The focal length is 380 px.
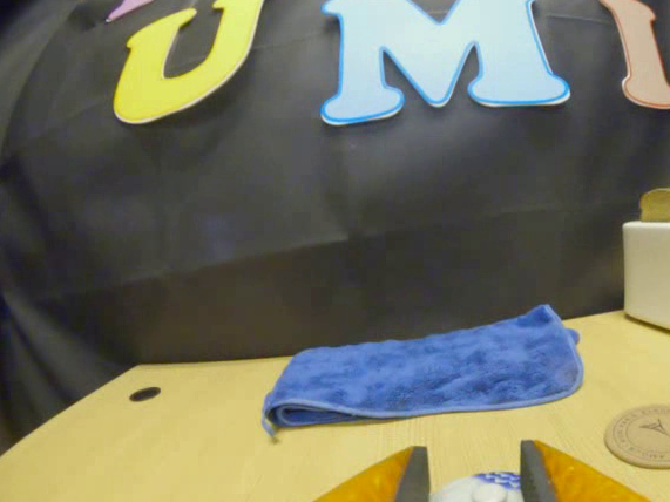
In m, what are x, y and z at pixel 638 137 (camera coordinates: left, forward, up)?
(-0.503, 0.483, 0.252)

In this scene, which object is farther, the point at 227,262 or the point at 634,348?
the point at 227,262

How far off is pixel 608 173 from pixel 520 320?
1.085 feet

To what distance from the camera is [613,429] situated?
21.5 cm

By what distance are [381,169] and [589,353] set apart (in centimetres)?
42.8

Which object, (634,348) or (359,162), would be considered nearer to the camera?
(634,348)

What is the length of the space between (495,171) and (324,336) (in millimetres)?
407

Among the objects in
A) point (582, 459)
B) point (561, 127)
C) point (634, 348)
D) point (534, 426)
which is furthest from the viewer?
point (561, 127)

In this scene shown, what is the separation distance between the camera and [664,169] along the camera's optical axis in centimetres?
47.9

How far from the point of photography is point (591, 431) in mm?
232

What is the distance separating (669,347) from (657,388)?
13.4cm

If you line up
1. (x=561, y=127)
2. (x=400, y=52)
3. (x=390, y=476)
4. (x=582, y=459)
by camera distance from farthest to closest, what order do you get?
(x=400, y=52) → (x=561, y=127) → (x=582, y=459) → (x=390, y=476)

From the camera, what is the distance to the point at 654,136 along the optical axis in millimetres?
476

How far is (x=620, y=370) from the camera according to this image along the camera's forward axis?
32.1cm

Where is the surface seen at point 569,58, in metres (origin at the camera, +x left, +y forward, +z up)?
(-0.360, 0.489, 0.403)

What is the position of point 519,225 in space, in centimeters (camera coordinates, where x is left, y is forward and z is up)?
(-28.2, 54.2, 4.9)

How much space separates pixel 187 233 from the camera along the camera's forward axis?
642mm

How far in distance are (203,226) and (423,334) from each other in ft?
1.41

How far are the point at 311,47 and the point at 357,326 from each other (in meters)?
0.55

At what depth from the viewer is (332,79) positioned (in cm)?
57.9

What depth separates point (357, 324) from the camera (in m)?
0.61

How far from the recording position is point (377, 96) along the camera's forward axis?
22.26 inches
